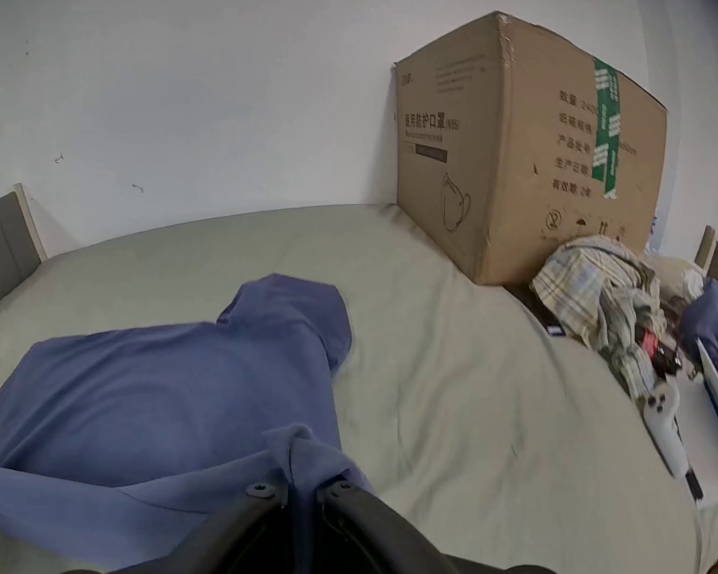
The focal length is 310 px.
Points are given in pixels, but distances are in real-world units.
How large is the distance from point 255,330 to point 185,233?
64.2 centimetres

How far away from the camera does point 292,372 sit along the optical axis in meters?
0.317

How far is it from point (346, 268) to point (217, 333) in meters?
0.283

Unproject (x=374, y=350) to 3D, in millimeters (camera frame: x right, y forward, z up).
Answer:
(21, 387, -80)

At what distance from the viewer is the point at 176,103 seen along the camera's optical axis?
781mm

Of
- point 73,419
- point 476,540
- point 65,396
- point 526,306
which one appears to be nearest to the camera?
point 476,540

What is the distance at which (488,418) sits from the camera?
0.973 feet

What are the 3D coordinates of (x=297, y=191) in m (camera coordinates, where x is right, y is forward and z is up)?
(-0.201, 1.017, 0.336)

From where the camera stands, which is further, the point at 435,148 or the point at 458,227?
the point at 435,148

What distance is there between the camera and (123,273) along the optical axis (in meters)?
0.603

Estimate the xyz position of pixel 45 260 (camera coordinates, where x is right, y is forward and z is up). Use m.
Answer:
(-1.285, 0.818, 0.184)

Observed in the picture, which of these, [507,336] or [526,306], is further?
[526,306]

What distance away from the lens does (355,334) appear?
41.3 cm

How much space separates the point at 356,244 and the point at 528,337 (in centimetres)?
41.6

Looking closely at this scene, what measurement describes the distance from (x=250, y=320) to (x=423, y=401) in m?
0.238

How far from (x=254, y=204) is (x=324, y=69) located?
0.523 metres

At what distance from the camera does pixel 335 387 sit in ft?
1.077

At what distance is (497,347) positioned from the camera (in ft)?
1.311

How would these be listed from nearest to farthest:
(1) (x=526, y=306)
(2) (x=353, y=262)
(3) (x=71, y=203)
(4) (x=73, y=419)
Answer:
(4) (x=73, y=419), (1) (x=526, y=306), (2) (x=353, y=262), (3) (x=71, y=203)

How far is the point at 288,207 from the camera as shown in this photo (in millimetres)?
1041

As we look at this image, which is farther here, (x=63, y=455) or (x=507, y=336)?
(x=507, y=336)

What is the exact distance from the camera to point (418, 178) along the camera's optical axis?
2.748 ft

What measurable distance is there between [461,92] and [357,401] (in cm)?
59.3
